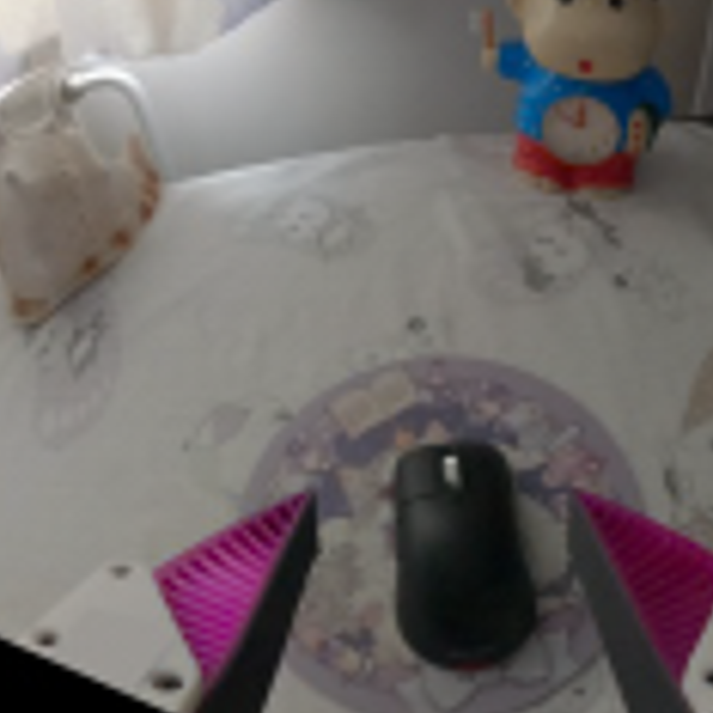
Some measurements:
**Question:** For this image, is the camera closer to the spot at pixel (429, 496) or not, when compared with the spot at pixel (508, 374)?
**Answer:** Yep.

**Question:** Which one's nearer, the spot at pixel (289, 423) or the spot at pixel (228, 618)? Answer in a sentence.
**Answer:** Between the spot at pixel (289, 423) and the spot at pixel (228, 618), the one that comes first in depth is the spot at pixel (228, 618).

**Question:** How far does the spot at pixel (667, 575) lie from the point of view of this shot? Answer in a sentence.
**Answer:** Looking through the camera, the spot at pixel (667, 575) is about 96 mm away.

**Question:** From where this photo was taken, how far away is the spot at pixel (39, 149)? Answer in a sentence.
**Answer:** The spot at pixel (39, 149) has a depth from the camera of 378 mm.

